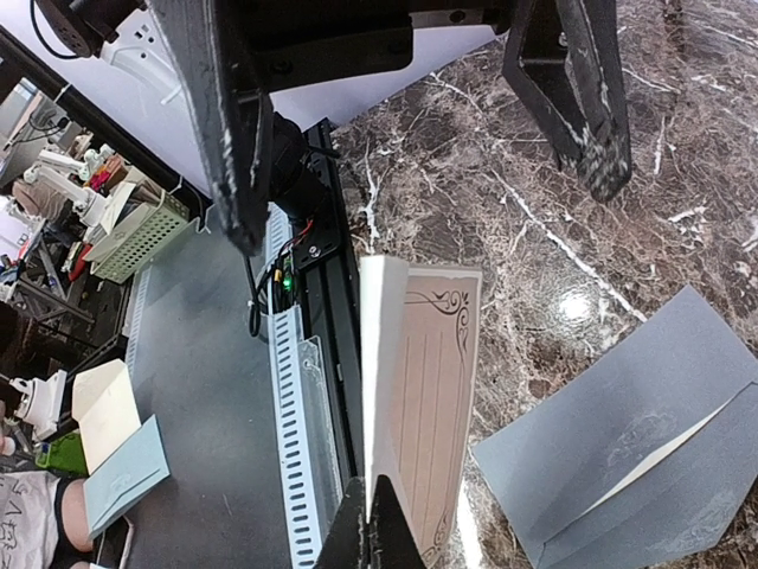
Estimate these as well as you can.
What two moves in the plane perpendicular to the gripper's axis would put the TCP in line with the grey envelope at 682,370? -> In the gripper's frame, pointing the fingers straight at the grey envelope at 682,370 calls for a shift of 22.6 cm to the right and 6.6 cm down.
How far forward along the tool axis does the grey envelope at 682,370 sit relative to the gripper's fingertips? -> 11.7 cm from the fingertips.
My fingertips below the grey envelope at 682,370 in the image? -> Yes.
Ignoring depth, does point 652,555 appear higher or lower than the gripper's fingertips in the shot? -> Point 652,555 is lower in the shot.
